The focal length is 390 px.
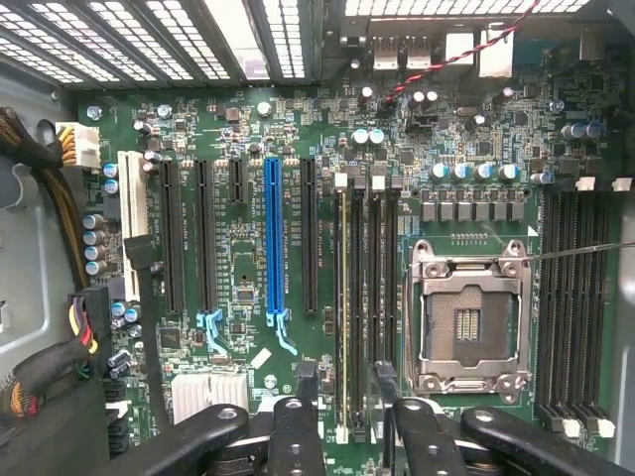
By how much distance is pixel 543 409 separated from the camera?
0.235 meters

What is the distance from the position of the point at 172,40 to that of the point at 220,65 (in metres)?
0.034

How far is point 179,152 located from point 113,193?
4.6 cm

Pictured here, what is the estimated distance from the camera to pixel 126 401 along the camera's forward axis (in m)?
0.246

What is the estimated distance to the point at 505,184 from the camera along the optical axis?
9.12 inches

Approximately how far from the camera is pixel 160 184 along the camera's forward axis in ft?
0.736

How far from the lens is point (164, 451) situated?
0.268 feet

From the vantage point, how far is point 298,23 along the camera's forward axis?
15.1 centimetres

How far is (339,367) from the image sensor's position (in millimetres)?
239

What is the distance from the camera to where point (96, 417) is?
213 millimetres

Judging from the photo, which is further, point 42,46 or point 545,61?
point 545,61

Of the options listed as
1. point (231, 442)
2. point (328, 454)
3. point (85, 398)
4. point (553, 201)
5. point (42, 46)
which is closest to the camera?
point (231, 442)

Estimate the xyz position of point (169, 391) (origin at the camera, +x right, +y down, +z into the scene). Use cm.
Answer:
(-9.3, 9.4, 24.5)

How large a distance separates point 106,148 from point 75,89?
3.7 cm

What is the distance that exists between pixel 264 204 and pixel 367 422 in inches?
5.79

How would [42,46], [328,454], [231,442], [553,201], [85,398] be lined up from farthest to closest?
1. [328,454]
2. [553,201]
3. [85,398]
4. [42,46]
5. [231,442]

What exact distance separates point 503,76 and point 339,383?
7.70 inches

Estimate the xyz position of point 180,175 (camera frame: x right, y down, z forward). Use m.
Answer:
(-0.081, -0.041, 0.233)

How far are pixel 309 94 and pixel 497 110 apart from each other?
0.365 feet

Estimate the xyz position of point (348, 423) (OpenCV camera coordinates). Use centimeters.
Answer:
(2.0, 11.3, 24.2)

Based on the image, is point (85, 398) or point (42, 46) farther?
point (85, 398)

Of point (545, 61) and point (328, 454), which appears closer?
point (545, 61)

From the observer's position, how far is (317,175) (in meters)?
0.232
